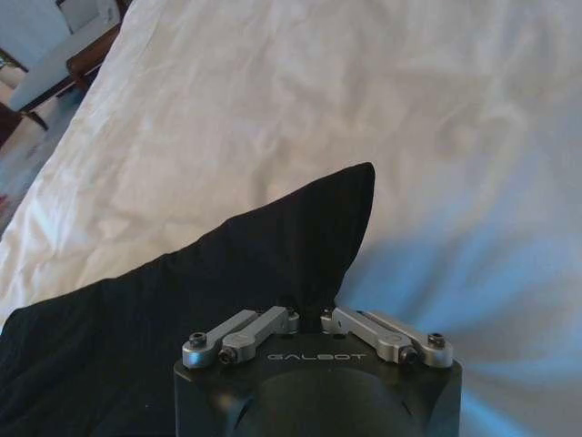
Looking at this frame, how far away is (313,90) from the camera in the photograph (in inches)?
17.66

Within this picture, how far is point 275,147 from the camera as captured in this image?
1.428 ft

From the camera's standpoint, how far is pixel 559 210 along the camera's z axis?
0.229 m

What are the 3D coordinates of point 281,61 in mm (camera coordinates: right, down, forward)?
(-8, -233, 514)

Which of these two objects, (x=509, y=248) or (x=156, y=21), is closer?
(x=509, y=248)

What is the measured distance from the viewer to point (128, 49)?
96.5 cm

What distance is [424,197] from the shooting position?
282mm

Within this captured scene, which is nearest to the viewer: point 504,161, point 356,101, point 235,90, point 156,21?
point 504,161

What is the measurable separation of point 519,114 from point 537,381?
199 millimetres

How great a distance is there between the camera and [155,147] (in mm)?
574

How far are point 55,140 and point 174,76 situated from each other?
313.9 centimetres

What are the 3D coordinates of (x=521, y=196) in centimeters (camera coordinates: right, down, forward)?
(16.2, -1.8, 24.4)

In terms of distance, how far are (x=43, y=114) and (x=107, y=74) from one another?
357.6 centimetres

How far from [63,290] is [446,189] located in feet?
1.621

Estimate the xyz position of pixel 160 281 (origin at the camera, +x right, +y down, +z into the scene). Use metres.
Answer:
(-0.126, 0.059, 0.354)

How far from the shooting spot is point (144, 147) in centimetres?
59.2

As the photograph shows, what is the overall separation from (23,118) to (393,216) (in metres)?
5.281

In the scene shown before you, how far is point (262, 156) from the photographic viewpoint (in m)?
0.439

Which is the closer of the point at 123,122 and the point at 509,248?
the point at 509,248

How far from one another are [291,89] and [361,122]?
133 mm

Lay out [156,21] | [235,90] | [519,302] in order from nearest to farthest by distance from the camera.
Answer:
[519,302] < [235,90] < [156,21]

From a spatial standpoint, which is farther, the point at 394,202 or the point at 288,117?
the point at 288,117

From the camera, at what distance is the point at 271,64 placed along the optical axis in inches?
20.62
